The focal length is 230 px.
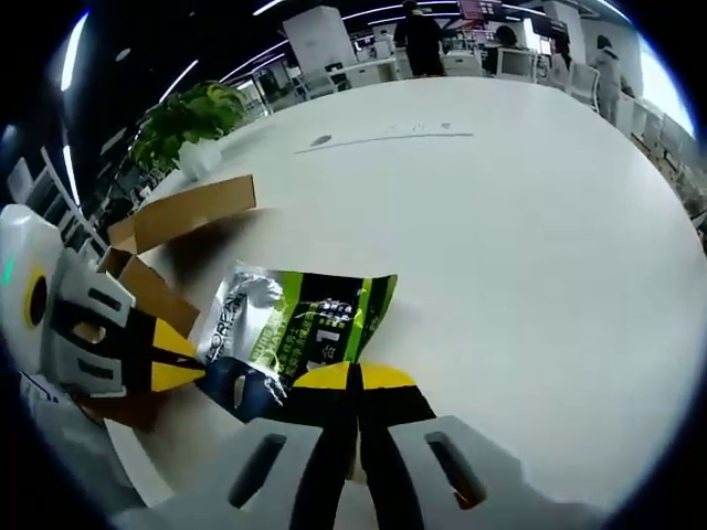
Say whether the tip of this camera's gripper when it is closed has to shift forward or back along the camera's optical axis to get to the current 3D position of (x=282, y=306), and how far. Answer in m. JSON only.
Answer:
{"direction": "forward", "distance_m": 0.037}

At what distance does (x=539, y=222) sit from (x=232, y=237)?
317 millimetres

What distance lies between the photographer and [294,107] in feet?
2.674

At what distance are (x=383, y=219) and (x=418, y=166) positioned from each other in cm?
9.1

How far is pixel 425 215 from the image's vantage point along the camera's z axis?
0.595 ft

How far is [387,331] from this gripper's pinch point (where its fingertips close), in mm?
16

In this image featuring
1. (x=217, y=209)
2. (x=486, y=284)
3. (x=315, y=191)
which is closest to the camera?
(x=486, y=284)

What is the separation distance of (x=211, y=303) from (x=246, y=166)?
13.89 inches

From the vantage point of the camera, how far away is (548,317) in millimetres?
100

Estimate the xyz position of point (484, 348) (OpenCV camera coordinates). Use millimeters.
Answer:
(71, 48, 106)

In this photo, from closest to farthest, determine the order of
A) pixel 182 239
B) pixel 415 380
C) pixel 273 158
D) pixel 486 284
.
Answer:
1. pixel 415 380
2. pixel 486 284
3. pixel 182 239
4. pixel 273 158

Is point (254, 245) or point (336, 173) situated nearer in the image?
point (254, 245)

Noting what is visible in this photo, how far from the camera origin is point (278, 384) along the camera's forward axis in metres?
0.126

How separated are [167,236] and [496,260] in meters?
0.260

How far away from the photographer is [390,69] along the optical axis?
2.248m

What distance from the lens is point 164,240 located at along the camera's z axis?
15.2 centimetres

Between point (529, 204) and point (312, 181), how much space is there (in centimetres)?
24.3

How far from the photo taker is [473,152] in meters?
0.223

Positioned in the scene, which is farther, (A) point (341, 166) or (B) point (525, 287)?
(A) point (341, 166)

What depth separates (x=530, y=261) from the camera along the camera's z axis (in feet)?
0.413

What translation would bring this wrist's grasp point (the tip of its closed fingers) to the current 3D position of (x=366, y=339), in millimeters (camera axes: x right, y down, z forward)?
(-4, -9, 4)

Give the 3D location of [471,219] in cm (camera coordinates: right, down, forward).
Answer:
(9.2, -3.3, 16.5)

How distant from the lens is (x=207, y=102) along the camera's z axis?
0.416 meters

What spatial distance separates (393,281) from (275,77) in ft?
20.772

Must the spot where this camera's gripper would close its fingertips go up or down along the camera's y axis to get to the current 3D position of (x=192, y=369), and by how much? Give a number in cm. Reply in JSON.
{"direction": "down", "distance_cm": 2.3}

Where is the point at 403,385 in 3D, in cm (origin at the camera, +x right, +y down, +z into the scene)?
(1.9, 4.8, 7.9)

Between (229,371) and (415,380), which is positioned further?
(229,371)
